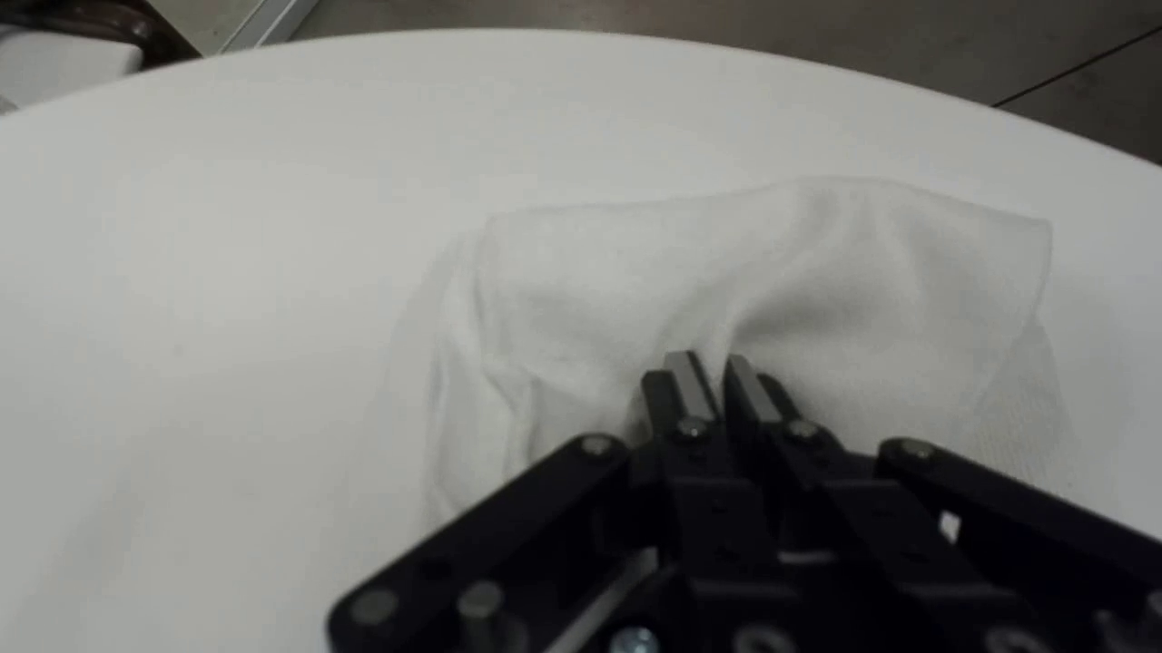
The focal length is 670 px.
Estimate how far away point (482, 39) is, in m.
0.240
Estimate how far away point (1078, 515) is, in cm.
10.6
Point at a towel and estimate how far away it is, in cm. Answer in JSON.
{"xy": [599, 273], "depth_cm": 17.8}
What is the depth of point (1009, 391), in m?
0.159
